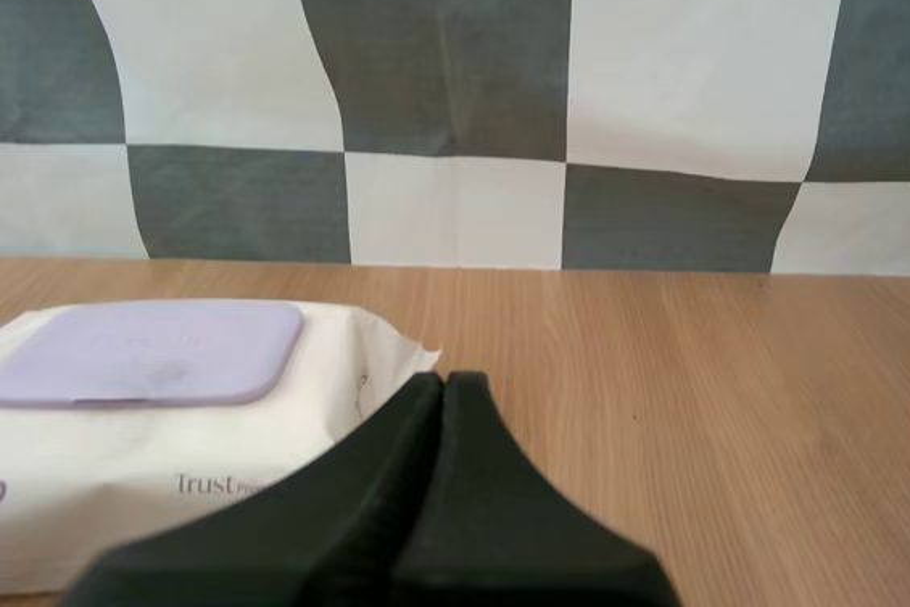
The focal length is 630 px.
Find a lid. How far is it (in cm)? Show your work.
Pixel: (153, 353)
Edges: (10, 355), (290, 355)
Apparent size = 290 − 10 = 280 px
Physical size ≈ 11.2 cm
Depth = focal length × physical size / apparent size = 630 × 11.2 / 280 = 25.2 cm
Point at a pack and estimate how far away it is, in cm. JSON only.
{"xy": [179, 446], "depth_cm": 21.9}
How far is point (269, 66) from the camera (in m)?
0.397
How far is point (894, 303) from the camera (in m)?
0.429
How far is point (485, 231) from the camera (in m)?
0.450
